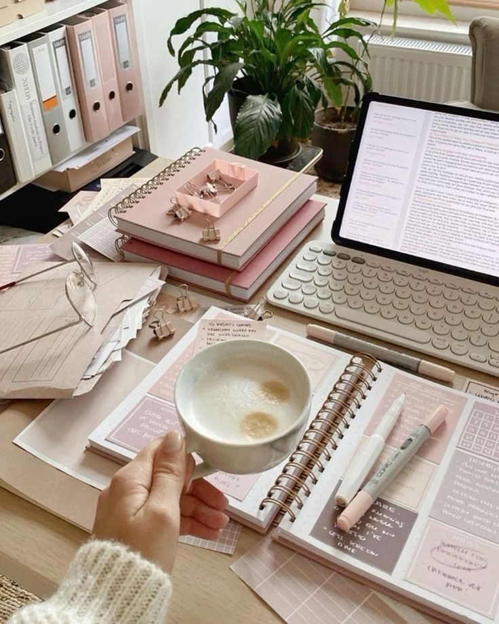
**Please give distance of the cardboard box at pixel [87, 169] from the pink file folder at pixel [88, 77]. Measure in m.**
0.25 metres.

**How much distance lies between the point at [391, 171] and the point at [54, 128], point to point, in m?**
1.07 metres.

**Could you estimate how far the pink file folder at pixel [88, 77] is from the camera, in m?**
2.35 metres.

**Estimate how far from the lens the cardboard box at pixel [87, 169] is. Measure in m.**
2.50 metres.

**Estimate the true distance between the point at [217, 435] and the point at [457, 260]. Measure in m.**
0.55 metres.

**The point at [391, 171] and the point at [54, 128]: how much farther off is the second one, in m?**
0.81 metres.

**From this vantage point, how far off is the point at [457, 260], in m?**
1.48 metres.

